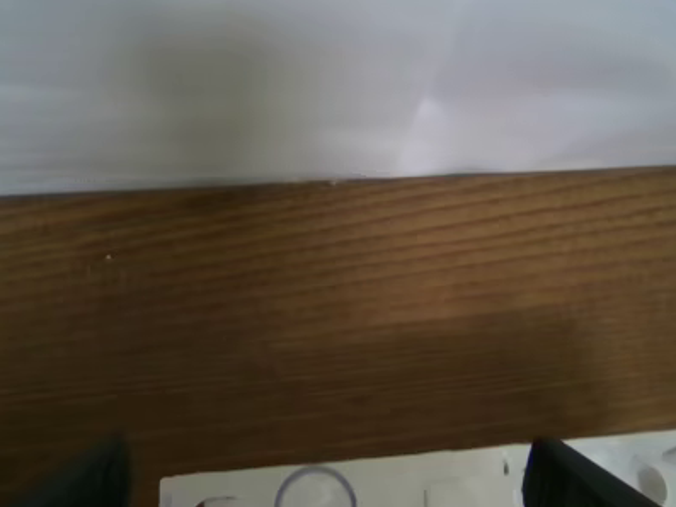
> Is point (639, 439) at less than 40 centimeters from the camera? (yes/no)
Yes.
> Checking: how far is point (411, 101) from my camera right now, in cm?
About 24.7 centimeters.
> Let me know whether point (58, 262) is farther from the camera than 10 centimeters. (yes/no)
Yes.
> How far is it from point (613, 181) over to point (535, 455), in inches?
About 10.1 inches.
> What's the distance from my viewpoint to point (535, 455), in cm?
About 9.2 centimeters.
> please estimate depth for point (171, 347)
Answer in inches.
About 9.8 inches.
